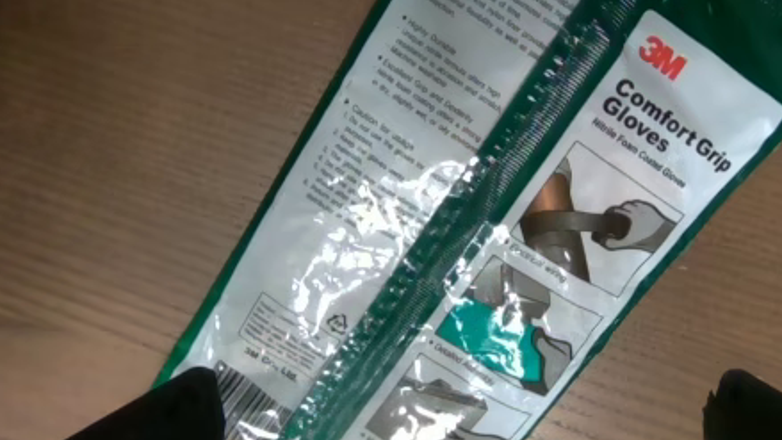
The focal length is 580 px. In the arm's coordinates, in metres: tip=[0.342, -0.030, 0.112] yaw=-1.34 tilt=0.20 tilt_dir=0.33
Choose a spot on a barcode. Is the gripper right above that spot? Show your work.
Barcode: pixel (255, 415)
Spot straight below the gripper: (464, 219)
Gap right in the picture ≈ -0.079 m
Gap up in the picture ≈ -0.083 m
Picture right, in the arm's axes = (cos(yaw), sin(yaw)) = (cos(-1.34), sin(-1.34)) = (0.229, -0.973)
Picture up, in the arm's axes = (-sin(yaw), cos(yaw)) = (0.973, 0.229)
Move = gap right × picture right + gap up × picture up = -0.079 × (0.229, -0.973) + (-0.083) × (0.973, 0.229) = (-0.099, 0.058) m
New position = tip + move = (0.342, -0.030) + (-0.099, 0.058) = (0.243, 0.028) m
Distance to move = √((-0.099)² + 0.058²) = 0.115 m
Lined up (within 0.02 m)? 0.115 ≥ 0.02, so no
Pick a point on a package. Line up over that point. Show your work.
Package: pixel (620, 20)
Spot straight below the gripper: (464, 219)
Gap right in the picture ≈ 0.048 m
Gap up in the picture ≈ 0.065 m
Picture right, in the arm's axes = (cos(yaw), sin(yaw)) = (cos(-1.34), sin(-1.34)) = (0.229, -0.973)
Picture up, in the arm's axes = (-sin(yaw), cos(yaw)) = (0.973, 0.229)
Move = gap right × picture right + gap up × picture up = 0.048 × (0.229, -0.973) + 0.065 × (0.973, 0.229) = (0.074, -0.032) m
New position = tip + move = (0.342, -0.030) + (0.074, -0.032) = (0.416, -0.062) m
Distance to move = √(0.074² + (-0.032)²) = 0.081 m
Already lined up (within 0.02 m)? 0.081 ≥ 0.02, so no
